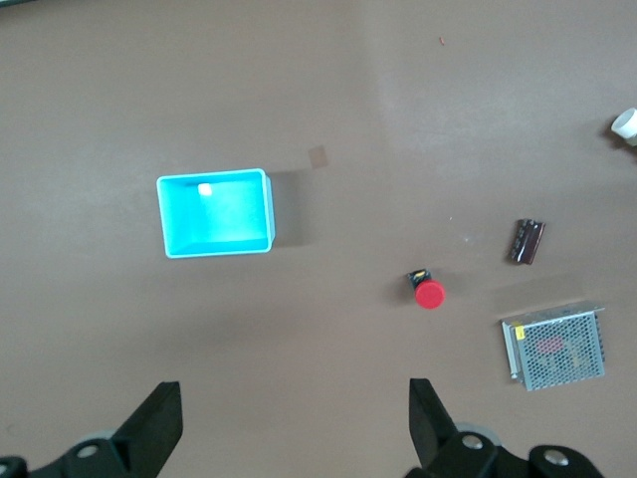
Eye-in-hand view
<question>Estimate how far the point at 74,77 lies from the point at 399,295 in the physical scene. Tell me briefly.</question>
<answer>The real-world distance between the point at 399,295 and the point at 74,77 is approximately 57.7 cm.</answer>
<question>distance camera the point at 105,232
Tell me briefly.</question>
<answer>From where the picture was taken, the point at 105,232 is about 59.0 cm away.</answer>
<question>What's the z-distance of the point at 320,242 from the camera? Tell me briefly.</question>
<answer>From the viewpoint of this photo, the point at 320,242 is 57.4 cm away.</answer>
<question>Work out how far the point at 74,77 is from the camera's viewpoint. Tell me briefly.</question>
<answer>The distance from the camera to the point at 74,77 is 56.0 cm.</answer>
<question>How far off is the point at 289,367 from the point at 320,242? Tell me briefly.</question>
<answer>The point at 320,242 and the point at 289,367 are 20.5 cm apart.</answer>
